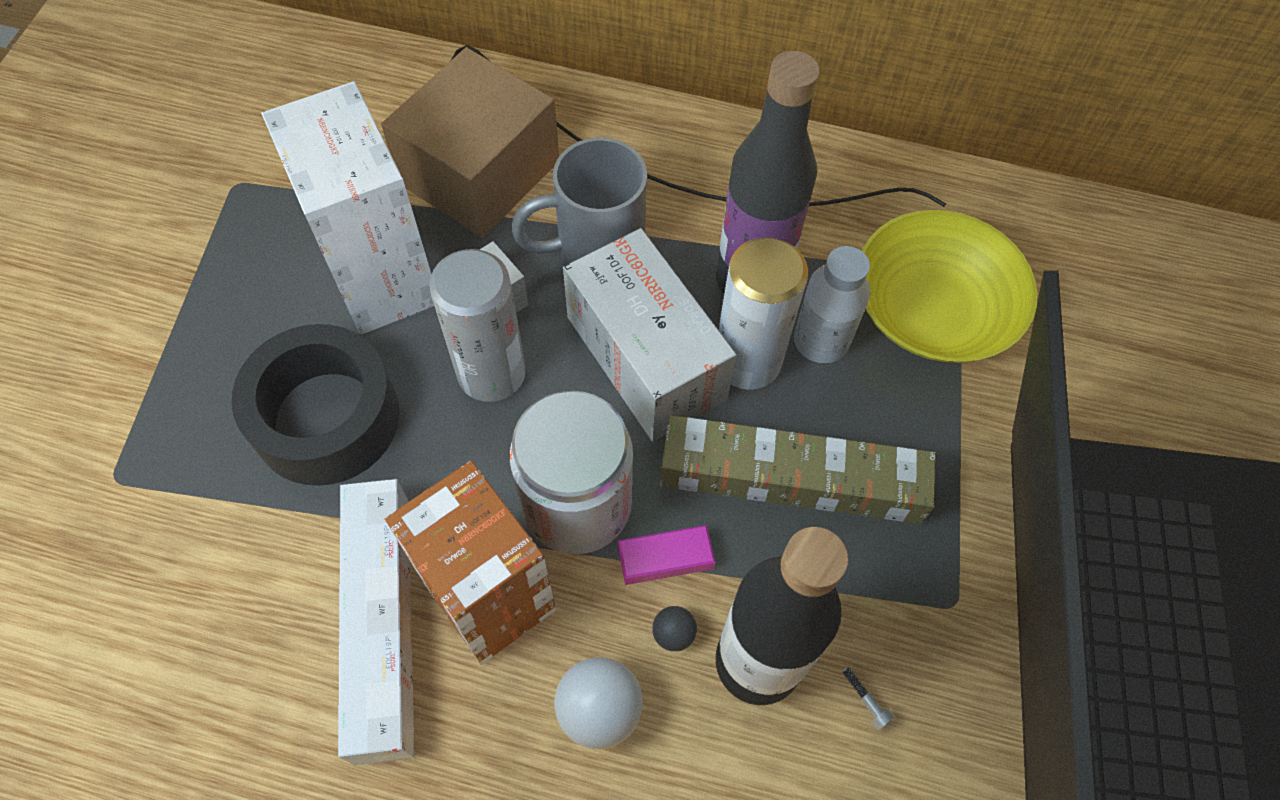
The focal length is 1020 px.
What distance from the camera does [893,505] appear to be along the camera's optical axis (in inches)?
28.24

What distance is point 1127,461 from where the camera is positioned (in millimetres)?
754

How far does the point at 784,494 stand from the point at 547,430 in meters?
0.188

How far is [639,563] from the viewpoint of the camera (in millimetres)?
706

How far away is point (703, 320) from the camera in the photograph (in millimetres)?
731

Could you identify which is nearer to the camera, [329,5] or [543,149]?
[543,149]

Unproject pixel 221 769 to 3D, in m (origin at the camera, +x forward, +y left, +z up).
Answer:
(0.660, 0.272, -0.240)

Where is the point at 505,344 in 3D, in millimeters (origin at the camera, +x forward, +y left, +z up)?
(714, 94, 39)

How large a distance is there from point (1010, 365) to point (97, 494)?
699 millimetres

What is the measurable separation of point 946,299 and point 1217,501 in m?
0.247

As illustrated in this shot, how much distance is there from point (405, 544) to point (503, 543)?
58 millimetres

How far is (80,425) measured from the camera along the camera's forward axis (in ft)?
2.516

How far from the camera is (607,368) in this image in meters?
0.780

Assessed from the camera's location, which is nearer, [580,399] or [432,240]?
[580,399]

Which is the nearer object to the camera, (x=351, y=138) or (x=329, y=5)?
(x=351, y=138)

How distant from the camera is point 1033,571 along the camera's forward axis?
0.627 meters

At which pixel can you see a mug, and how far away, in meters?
(590, 185), 0.818 meters

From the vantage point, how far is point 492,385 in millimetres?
752

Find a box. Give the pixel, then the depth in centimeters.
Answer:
[799,469], 71.9 centimeters
